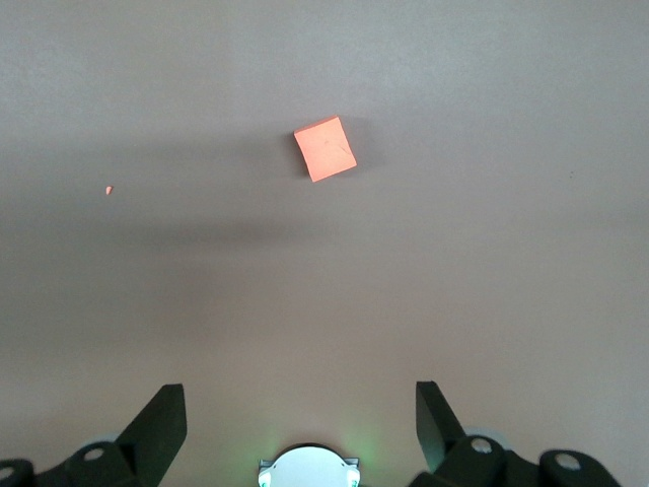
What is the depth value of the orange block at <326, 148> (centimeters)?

48.1 centimeters

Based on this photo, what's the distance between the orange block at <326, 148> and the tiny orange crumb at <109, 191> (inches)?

12.4 inches

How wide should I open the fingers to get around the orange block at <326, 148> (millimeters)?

58 millimeters

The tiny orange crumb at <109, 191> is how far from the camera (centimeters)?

54.6 centimeters

